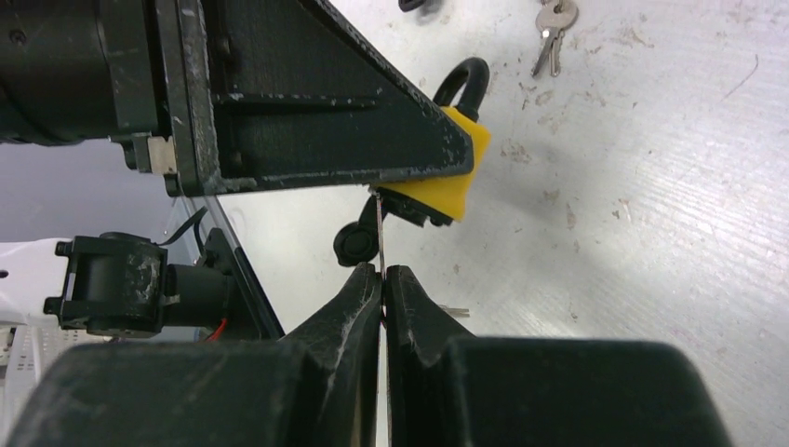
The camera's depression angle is 43°.
